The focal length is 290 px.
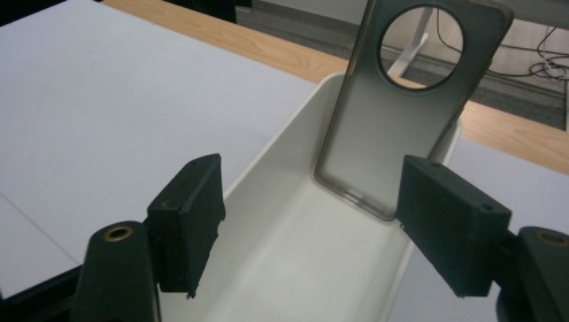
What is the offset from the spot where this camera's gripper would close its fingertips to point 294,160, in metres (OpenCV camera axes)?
(-0.001, -0.007, 0.110)

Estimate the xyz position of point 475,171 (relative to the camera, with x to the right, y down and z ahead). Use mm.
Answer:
(184, 10, 278)

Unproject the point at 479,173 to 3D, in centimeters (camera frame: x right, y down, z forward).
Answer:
(18.6, 1.3, 27.6)

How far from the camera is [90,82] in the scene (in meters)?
0.374

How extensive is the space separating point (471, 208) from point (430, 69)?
1.629m

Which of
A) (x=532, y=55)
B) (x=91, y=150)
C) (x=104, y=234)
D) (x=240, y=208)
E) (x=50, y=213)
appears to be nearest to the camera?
(x=104, y=234)

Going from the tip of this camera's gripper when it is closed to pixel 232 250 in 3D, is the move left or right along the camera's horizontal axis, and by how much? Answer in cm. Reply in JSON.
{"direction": "left", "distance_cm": 4.3}

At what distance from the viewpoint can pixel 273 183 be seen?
0.205 m

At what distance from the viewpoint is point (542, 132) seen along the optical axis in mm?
340

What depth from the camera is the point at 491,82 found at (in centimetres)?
139.2

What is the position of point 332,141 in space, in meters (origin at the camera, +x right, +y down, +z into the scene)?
(0.040, -0.016, 0.246)

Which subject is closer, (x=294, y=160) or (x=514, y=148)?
(x=294, y=160)

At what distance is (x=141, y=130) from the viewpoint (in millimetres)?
319

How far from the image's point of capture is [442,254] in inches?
3.09

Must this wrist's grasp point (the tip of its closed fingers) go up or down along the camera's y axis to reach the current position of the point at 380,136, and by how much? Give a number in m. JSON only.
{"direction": "up", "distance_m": 0.025}

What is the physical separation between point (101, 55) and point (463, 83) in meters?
0.451

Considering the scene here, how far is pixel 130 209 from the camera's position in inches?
10.14

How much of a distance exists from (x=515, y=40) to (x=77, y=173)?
2.123 metres

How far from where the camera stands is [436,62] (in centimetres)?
149.7

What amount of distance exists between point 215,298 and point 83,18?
20.55 inches

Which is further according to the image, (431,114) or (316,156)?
(316,156)

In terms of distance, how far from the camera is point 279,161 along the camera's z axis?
19.8 centimetres

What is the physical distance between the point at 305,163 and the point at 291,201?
0.035m

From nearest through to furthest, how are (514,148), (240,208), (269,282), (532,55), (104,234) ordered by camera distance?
(104,234) < (240,208) < (269,282) < (514,148) < (532,55)

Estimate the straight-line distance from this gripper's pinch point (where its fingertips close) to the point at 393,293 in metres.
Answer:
0.063

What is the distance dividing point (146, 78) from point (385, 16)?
311 millimetres

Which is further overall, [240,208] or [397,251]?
[397,251]
